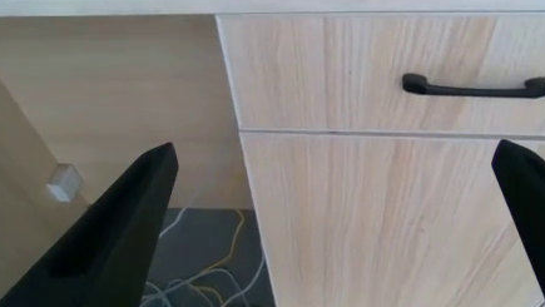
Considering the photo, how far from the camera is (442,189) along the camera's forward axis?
44.6 cm

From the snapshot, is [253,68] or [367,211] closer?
[253,68]

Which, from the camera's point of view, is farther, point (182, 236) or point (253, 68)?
point (182, 236)

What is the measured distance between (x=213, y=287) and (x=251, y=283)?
10.2 centimetres

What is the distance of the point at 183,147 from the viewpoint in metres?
1.085

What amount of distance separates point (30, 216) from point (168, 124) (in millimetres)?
453

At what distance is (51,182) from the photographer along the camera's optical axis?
1.173 meters

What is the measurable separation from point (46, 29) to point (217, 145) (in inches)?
16.96

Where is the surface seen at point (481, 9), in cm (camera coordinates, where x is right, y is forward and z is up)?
(15.9, 30.4, 10.9)

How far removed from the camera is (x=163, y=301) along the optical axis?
1.110m

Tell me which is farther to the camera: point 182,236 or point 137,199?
point 182,236

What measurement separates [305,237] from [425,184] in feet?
0.586

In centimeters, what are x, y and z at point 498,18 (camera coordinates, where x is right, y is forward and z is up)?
(17.3, 30.6, 10.4)

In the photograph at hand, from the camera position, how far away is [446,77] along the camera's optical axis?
34.6cm

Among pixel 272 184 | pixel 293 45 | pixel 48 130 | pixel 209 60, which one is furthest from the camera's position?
pixel 48 130

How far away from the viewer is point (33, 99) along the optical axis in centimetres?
103.2

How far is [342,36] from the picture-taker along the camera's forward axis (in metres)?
0.335

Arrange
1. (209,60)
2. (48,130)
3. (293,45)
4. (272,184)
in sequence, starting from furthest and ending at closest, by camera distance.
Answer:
1. (48,130)
2. (209,60)
3. (272,184)
4. (293,45)

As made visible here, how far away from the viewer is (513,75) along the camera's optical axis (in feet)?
1.104

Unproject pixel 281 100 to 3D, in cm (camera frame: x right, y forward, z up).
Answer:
(0.9, 39.0, 4.9)

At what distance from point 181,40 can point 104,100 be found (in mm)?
280

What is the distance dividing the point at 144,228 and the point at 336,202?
40.2 cm

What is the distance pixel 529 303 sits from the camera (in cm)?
60.4
